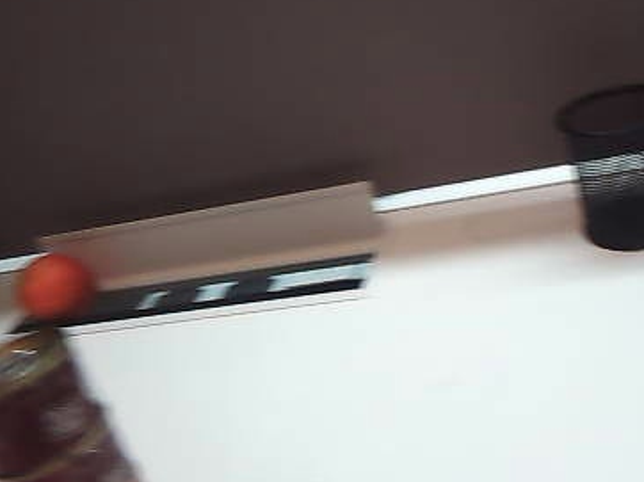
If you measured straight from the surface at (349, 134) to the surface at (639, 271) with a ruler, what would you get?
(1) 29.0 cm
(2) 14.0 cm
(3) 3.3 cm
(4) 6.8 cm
1

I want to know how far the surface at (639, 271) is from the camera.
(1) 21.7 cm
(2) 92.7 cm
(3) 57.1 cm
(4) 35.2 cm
3

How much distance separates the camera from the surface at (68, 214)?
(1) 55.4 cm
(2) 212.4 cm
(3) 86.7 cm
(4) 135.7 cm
3

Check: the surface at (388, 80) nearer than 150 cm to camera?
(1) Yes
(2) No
1

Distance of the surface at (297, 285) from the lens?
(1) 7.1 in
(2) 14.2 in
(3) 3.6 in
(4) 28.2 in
4

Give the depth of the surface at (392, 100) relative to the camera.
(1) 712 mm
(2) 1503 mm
1

